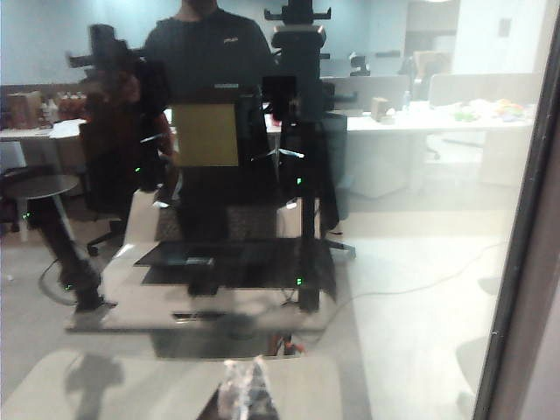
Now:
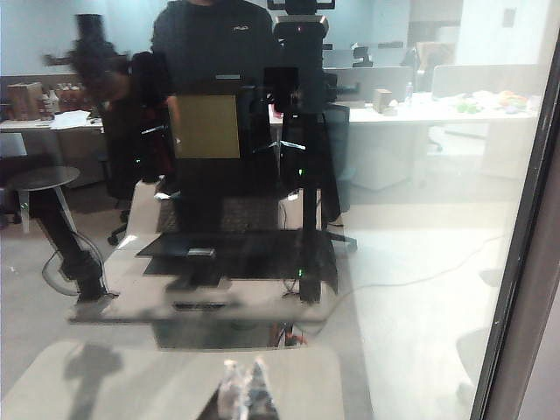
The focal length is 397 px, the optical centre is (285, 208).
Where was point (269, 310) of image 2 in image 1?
[268, 318]
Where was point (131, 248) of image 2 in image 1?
[129, 257]
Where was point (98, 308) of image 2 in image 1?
[96, 318]
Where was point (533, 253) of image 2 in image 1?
[531, 260]
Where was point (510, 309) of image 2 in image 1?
[509, 316]
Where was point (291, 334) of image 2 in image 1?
[290, 343]
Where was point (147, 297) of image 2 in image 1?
[146, 306]
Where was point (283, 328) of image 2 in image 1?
[282, 337]
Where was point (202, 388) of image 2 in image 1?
[201, 398]
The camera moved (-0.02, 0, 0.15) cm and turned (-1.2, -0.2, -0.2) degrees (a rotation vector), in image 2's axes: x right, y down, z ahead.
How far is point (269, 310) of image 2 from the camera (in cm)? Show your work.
Match in image 1: (268, 318)
Lens distortion: small
With the camera's turn undone = (268, 318) rotated by (1.2, 0.2, 0.2) degrees = (269, 309)
Shift in y = 309 - 310 = -1 px, too small to triangulate
Estimated depth: about 107.8 cm
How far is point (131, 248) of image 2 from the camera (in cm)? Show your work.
Match in image 1: (129, 257)
Lens distortion: small
With the camera's turn undone = (129, 257) rotated by (1.2, 0.2, 0.2) degrees = (131, 248)
Shift in x = 131 - 131 = 0 px, too small to triangulate
Estimated depth: about 138.4 cm
